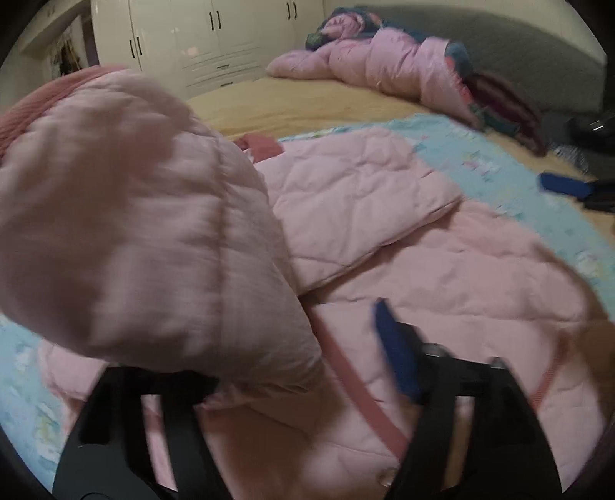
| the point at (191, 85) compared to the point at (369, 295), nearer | the point at (369, 295) |
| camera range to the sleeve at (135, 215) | 6.7 cm |
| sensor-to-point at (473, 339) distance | 12.7 cm |
